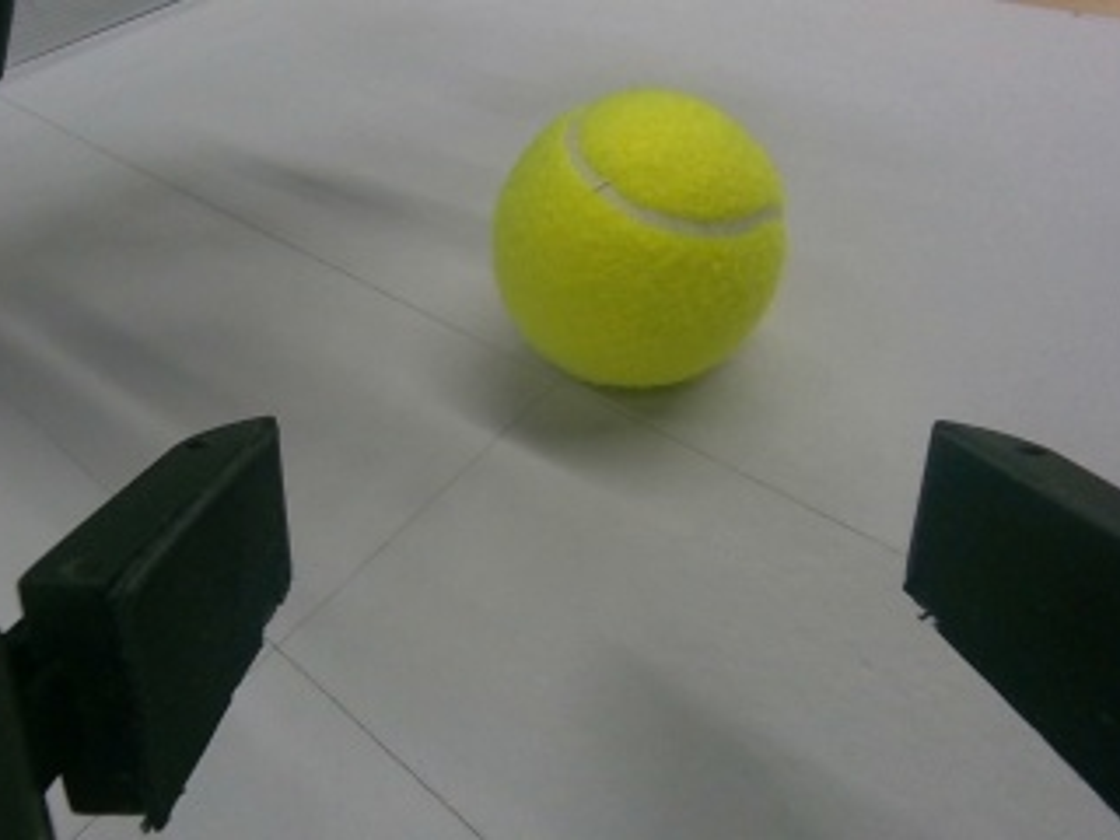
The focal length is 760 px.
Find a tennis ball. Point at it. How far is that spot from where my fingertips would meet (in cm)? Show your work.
Where the fingertips would meet: at (587, 463), depth: about 11.2 cm
Tennis ball: at (638, 232), depth: about 14.8 cm
Ahead = object depth - fingertip depth = 14.8 - 11.2 = 3.6 cm
Right of the fingertips: about 1.3 cm
Down from the fingertips: about -4.3 cm
Straight-line distance = sqrt(ahead^2 + right^2 + down^2) = sqrt(3.6^2 + 1.3^2 + (-4.3)^2) = 5.8 cm
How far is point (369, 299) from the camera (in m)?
0.23
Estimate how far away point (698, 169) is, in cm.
15.0
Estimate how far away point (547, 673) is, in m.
0.15
